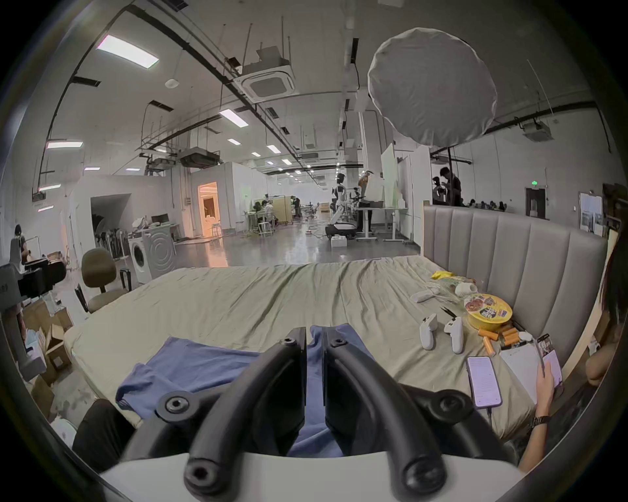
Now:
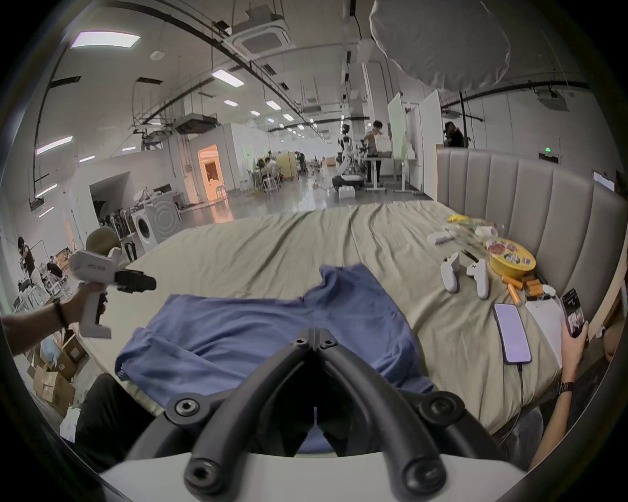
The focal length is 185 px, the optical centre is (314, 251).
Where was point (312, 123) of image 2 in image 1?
[309, 168]
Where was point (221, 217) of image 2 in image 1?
[215, 255]
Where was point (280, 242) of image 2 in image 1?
[274, 297]
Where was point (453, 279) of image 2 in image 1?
[430, 337]
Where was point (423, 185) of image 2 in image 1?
[413, 233]
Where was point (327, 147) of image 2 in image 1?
[322, 193]
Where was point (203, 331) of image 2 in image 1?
[204, 377]
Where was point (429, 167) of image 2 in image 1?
[418, 219]
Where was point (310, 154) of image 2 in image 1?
[305, 199]
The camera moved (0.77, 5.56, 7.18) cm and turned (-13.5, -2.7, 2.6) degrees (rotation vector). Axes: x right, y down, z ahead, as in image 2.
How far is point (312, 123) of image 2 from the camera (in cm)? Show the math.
Match in image 1: (309, 168)
Lens distortion: too large to triangulate
Depth ≈ 620.9 cm
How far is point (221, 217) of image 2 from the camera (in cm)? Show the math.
Match in image 1: (215, 255)
Lens distortion: too large to triangulate
Depth ≈ 390.5 cm
